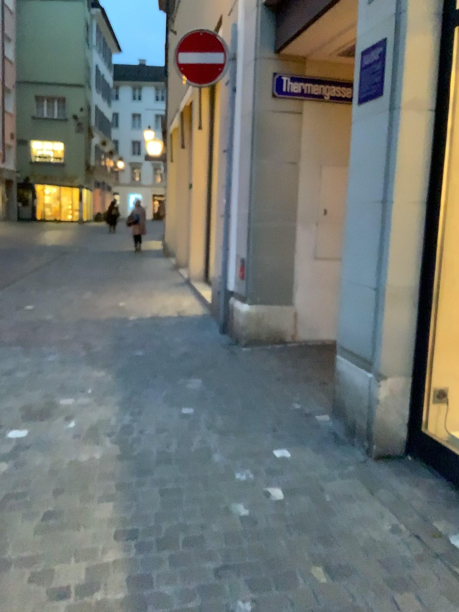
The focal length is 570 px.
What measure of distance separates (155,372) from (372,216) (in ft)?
7.16

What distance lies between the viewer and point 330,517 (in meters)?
2.41

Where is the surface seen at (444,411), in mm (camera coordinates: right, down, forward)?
(1122, 553, 2989)

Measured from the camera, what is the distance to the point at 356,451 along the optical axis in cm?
307

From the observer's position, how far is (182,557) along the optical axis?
2.12 meters

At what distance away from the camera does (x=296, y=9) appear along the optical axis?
4186mm

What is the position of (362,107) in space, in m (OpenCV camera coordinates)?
(0.70, -1.05, 2.98)

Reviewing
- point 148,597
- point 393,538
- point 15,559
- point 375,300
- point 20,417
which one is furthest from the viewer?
point 20,417

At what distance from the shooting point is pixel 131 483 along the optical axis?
2666mm

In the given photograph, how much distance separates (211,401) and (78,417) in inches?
34.0

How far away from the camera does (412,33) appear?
265 centimetres

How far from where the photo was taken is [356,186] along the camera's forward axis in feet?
9.99

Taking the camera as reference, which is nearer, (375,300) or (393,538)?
(393,538)

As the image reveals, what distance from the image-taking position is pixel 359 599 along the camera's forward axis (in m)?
1.91

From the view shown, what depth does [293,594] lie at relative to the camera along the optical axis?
75.9 inches

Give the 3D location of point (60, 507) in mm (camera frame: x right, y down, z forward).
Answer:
(-721, 857, 2450)

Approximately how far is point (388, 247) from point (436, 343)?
566 mm

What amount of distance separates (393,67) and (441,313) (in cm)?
124

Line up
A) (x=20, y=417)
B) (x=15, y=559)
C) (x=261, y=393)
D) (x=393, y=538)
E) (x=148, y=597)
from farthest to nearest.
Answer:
(x=261, y=393)
(x=20, y=417)
(x=393, y=538)
(x=15, y=559)
(x=148, y=597)

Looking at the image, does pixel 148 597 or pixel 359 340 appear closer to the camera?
pixel 148 597

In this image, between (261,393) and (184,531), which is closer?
(184,531)

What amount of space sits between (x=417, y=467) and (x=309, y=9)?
3186 mm

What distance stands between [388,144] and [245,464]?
176 cm
